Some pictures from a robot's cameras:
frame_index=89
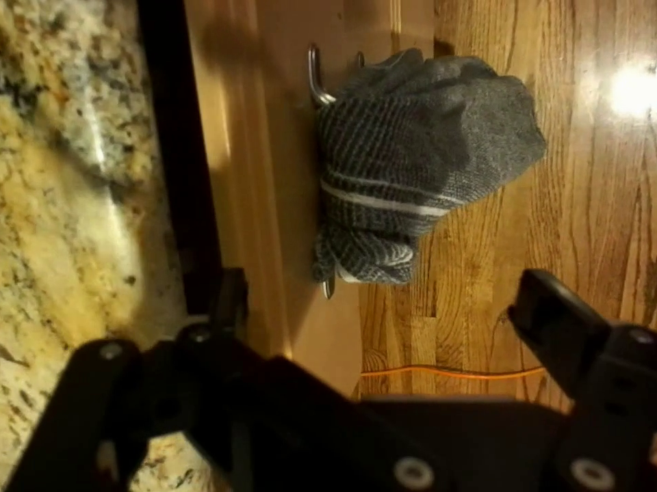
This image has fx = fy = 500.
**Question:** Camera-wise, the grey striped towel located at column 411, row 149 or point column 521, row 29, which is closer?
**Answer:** the grey striped towel located at column 411, row 149

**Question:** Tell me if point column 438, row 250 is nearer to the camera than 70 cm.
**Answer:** no

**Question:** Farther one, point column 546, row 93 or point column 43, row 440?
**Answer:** point column 546, row 93

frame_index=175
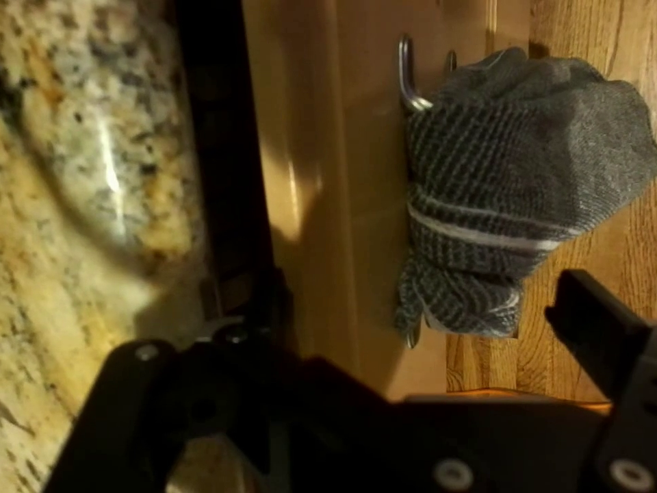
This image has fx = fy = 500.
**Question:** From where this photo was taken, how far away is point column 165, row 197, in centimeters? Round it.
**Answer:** about 12 cm

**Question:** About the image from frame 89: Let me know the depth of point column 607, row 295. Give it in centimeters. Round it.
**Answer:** about 100 cm

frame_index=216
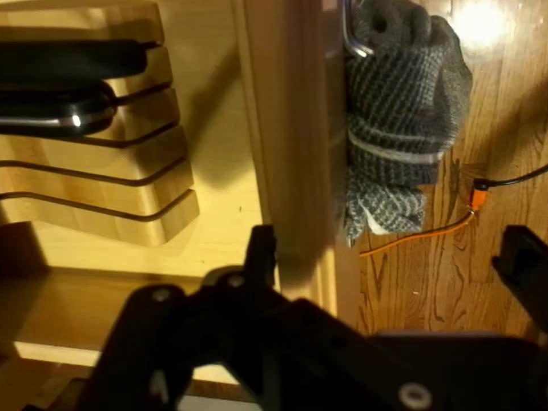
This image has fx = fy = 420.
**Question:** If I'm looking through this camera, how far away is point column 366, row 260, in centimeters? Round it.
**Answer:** about 117 cm

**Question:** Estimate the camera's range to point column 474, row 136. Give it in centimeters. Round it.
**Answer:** about 94 cm

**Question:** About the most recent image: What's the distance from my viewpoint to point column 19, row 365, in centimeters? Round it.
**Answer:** about 29 cm

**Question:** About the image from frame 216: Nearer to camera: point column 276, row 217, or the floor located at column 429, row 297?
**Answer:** point column 276, row 217

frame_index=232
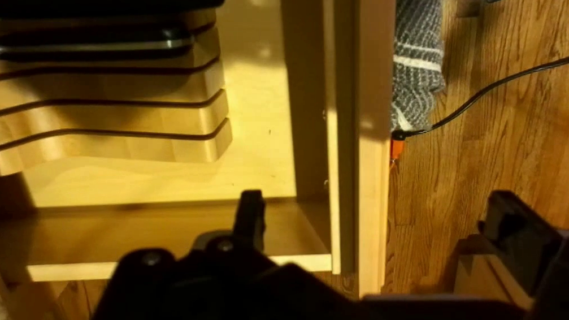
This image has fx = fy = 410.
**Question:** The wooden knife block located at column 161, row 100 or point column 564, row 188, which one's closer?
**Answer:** the wooden knife block located at column 161, row 100

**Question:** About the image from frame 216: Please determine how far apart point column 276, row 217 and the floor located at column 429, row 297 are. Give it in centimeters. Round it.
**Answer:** about 114 cm

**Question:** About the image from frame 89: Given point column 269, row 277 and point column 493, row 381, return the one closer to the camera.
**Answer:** point column 269, row 277

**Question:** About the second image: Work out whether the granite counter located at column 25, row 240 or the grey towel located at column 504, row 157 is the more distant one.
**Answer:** the grey towel

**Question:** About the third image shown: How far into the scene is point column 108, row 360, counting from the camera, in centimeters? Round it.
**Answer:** about 9 cm

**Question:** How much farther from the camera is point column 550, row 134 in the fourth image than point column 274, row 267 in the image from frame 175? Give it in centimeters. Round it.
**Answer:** 96 cm

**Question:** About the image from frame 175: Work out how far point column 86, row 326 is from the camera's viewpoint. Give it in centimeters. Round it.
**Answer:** about 12 cm

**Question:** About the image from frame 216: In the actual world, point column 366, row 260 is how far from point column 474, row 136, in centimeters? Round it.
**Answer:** about 44 cm

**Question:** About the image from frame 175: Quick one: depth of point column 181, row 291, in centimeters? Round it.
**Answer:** about 12 cm

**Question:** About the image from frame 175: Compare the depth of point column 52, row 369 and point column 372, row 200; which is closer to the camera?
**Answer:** point column 52, row 369

